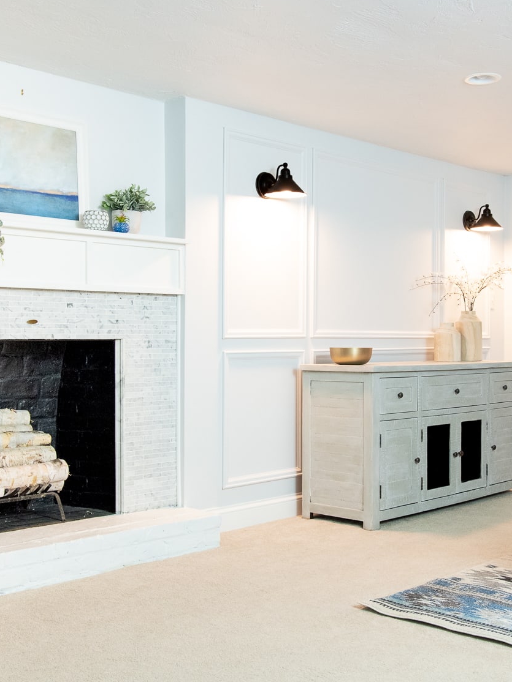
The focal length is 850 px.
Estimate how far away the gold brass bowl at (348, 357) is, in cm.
482.4
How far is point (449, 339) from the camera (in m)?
5.55
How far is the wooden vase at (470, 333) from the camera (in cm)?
564.5
